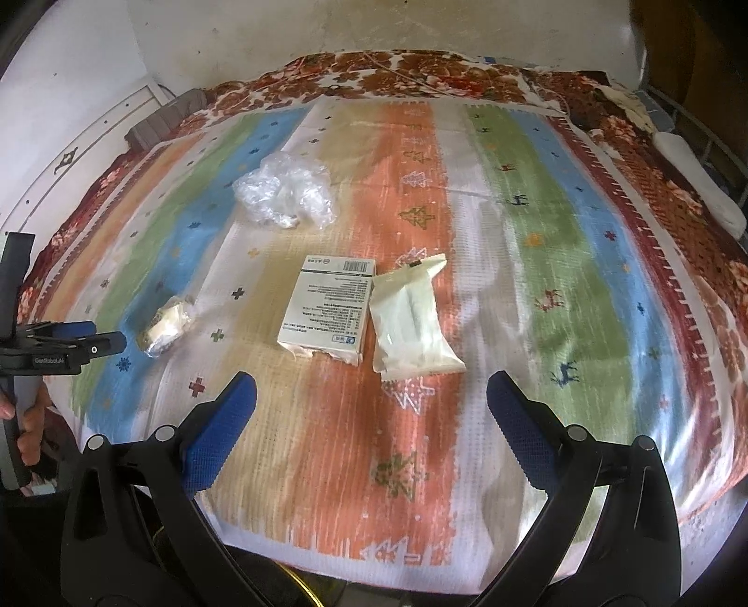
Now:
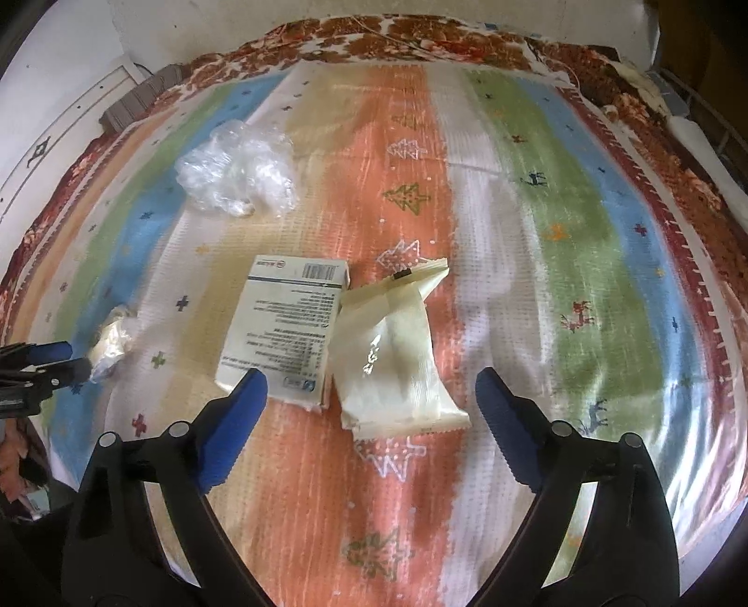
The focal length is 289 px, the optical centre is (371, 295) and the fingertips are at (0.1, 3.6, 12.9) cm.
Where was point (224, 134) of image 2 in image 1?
[274, 162]
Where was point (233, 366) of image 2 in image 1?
[293, 329]
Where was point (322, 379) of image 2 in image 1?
[360, 336]
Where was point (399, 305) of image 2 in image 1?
[414, 278]
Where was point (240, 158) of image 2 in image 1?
[288, 182]
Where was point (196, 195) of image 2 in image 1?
[252, 209]
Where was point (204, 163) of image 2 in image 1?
[259, 184]
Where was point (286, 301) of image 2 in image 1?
[332, 286]
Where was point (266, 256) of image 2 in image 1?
[314, 256]
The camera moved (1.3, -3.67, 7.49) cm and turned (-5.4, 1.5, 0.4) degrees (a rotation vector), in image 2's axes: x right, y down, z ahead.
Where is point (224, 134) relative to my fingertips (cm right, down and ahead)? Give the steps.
Match in image 1: (274, 162)
Lens distortion: too large to triangulate
Estimated depth ≈ 21.9 cm
Right of the camera ≈ -14.1 cm
Down from the camera ≈ -15.5 cm
From the fingertips = (right, down, depth) − fingertips = (-14.1, -15.5, 21.9) − (0.1, 3.6, 12.9) = (-14.2, -19.1, 9.0) cm
Between the fingers? no
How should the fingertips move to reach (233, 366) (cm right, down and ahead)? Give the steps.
Match in image 1: (293, 329)
Lens distortion: too large to triangulate
Estimated depth ≈ 16.0 cm
Right of the camera ≈ -8.5 cm
Down from the camera ≈ 4.4 cm
From the fingertips = (right, down, depth) − fingertips = (-8.5, 4.4, 16.0) − (0.1, 3.6, 12.9) = (-8.6, 0.8, 3.1) cm
Between the fingers? no
